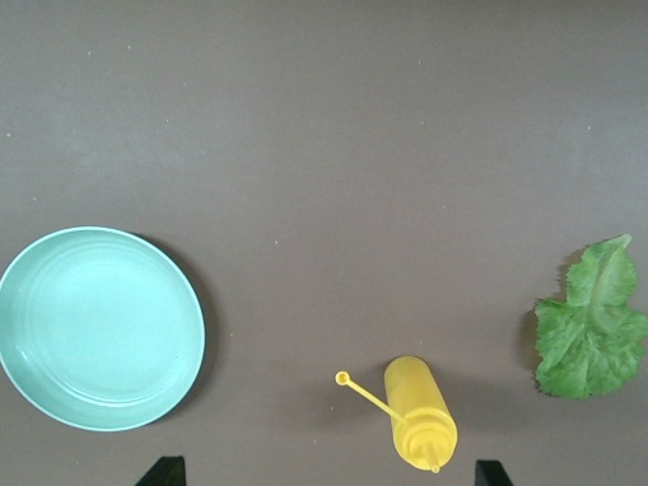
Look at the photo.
One statement says the leaf is right of the image centre; another says it is left. Which should be accepted, the second or the first?

the first

Measuring sideways from the leaf, which edge of the frame, left or right, could a ruler reach only in the longest distance?

left

